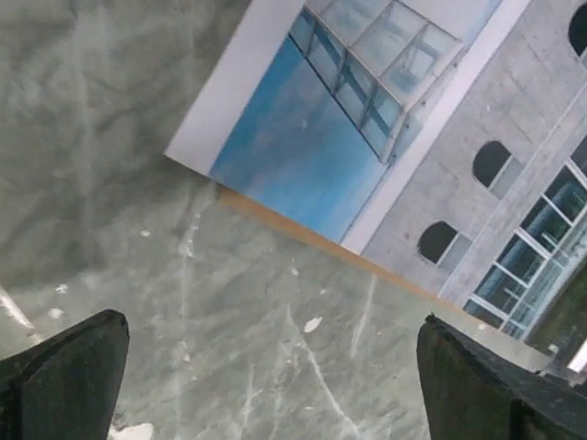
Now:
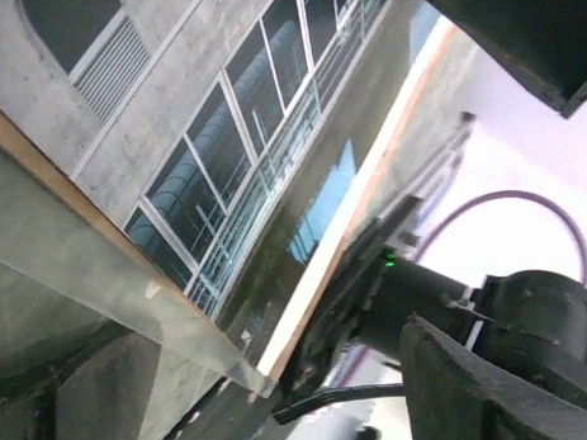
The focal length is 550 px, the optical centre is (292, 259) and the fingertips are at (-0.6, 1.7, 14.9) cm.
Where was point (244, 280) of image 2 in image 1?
[547, 317]
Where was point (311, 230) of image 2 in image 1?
out of view
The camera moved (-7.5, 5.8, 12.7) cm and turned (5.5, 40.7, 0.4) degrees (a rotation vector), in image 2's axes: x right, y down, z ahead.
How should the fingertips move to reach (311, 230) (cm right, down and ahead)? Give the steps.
In image 1: out of view, so can't triangulate
Depth by eye: about 22.5 cm
Right of the camera = (x - centre x) * depth / focal length = (311 - 292) * 22.5 / 550 = 0.8 cm
Down from the camera = (y - centre y) * depth / focal length = (230 - 259) * 22.5 / 550 = -1.2 cm
From the fingertips = (right, down, depth) - fingertips = (0.8, -1.2, 22.5) - (-0.6, 1.7, 14.9) = (1.4, -2.9, 7.6) cm
Between the fingers? no
